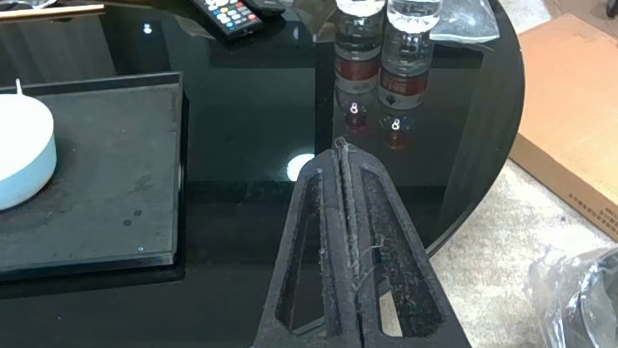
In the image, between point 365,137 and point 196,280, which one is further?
point 365,137

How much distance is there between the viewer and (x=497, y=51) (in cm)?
64.8

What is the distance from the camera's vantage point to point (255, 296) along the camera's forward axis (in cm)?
41.5

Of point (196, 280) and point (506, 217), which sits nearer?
point (196, 280)

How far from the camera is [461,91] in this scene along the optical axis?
0.60 metres

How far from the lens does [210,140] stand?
1.775 ft

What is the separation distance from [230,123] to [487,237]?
65.5 cm

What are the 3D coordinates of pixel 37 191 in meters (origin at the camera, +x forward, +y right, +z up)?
(0.475, -0.244, -0.016)

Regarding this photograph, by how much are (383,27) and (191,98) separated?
0.27 metres

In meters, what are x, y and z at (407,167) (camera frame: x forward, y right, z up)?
(0.516, 0.094, 0.006)

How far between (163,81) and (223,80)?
0.221 feet

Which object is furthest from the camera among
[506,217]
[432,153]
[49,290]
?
[506,217]

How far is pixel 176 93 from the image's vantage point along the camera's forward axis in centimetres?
57.6

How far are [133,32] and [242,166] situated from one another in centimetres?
28.2

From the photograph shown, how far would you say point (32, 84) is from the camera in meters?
0.58

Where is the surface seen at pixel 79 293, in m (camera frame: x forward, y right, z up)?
(0.417, -0.182, -0.095)

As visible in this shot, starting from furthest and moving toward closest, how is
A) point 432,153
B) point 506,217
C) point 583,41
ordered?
point 583,41 > point 506,217 > point 432,153

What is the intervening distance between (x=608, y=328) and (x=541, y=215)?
0.52m

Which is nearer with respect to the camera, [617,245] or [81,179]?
[81,179]

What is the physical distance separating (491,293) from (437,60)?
1.630 feet

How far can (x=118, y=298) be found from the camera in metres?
0.41

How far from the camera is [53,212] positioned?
0.47 m

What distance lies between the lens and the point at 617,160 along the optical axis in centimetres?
106.9
